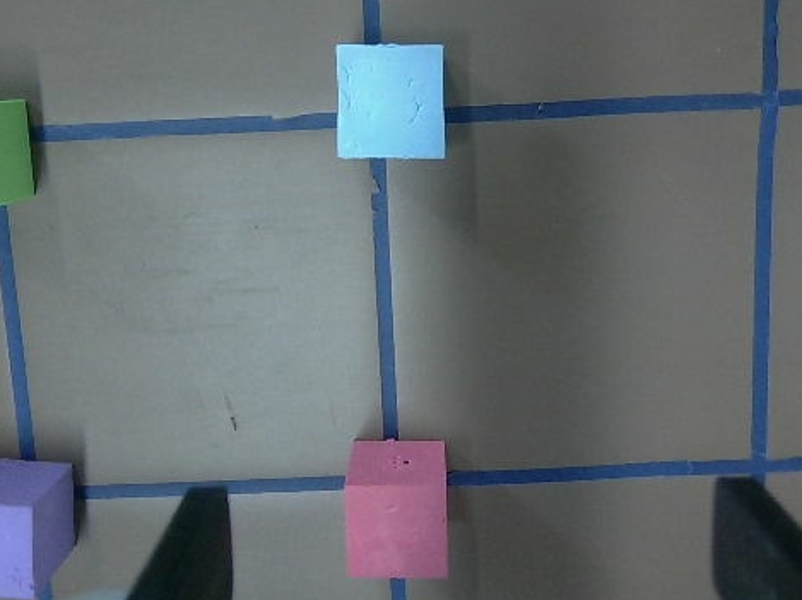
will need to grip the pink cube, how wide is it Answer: 2.4 inches.
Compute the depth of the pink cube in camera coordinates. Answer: 18.8 inches.
